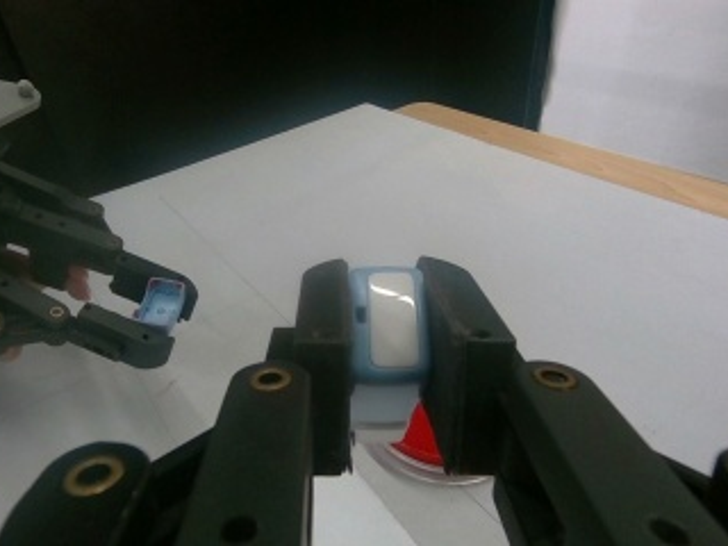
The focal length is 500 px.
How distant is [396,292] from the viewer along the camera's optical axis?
3.65 inches

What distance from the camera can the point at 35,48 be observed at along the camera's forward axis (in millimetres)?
919

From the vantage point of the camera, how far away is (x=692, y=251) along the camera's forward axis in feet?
1.128

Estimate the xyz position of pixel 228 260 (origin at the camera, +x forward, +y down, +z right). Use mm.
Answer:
(371, -10, -103)

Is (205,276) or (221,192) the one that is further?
(221,192)

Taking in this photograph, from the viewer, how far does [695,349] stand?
27.4cm

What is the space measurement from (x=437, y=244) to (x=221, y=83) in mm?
916

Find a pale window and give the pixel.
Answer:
(392, 315)

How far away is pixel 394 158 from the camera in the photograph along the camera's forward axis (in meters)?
0.493

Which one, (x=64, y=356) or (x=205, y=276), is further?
(x=205, y=276)

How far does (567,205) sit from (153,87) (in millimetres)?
956

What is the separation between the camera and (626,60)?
148.8 cm

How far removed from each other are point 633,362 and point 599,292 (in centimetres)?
5.9

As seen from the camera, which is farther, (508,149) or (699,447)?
(508,149)

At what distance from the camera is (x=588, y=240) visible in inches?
14.23

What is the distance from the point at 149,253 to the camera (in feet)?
1.265

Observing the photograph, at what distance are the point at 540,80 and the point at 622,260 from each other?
141.2cm

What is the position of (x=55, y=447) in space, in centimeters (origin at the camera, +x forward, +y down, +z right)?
(24.6, 9.0, -15.9)
